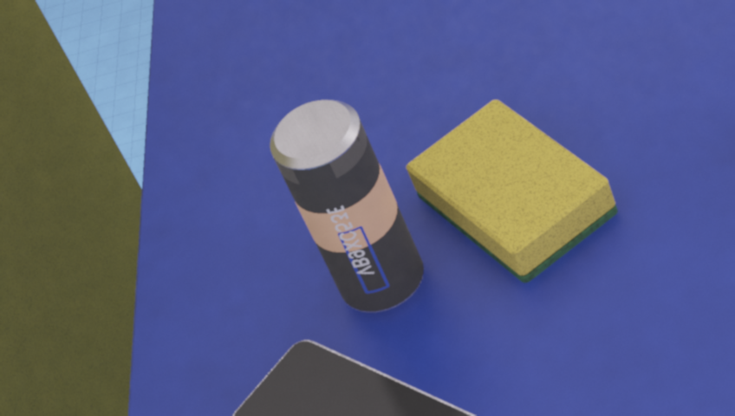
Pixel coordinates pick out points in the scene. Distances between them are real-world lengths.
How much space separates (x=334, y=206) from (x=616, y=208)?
6.97 inches

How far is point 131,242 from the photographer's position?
208.3 cm

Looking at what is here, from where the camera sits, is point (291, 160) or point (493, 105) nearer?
point (291, 160)

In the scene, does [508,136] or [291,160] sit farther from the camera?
[508,136]

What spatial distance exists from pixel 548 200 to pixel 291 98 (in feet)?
0.816

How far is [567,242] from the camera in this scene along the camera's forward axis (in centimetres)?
120.5

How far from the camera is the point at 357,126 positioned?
1.144 meters

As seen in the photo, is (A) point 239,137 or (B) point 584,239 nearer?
(B) point 584,239

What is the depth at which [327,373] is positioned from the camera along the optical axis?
3.916 feet

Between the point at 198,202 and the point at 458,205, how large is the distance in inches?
7.96

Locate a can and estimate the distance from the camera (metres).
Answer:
(347, 204), 1.157 metres

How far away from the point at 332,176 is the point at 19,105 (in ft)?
2.577

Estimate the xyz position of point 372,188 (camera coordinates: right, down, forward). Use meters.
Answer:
(0.003, -0.011, 1.162)

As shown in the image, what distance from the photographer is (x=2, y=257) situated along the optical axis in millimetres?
1734

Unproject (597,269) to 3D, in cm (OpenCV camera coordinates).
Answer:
(13.3, 3.6, 119.5)

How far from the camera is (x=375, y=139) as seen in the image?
1330 mm

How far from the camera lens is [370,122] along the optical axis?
1.342 meters

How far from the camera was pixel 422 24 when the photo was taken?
1393 millimetres
